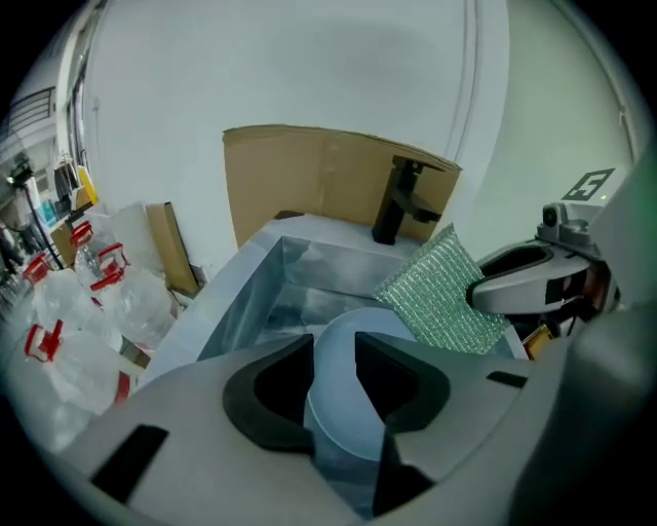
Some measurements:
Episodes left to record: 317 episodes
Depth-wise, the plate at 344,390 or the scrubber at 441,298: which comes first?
The scrubber

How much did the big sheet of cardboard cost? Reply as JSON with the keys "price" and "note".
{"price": null, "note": "The photo can't show what the cardboard cost."}

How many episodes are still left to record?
There are 317 episodes left to record.

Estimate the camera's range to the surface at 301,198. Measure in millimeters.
~369 mm

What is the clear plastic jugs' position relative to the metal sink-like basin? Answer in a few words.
Next to it, on the left

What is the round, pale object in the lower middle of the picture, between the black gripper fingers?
It looks like a pale blue plate.

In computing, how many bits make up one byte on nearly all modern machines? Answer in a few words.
Eight bits

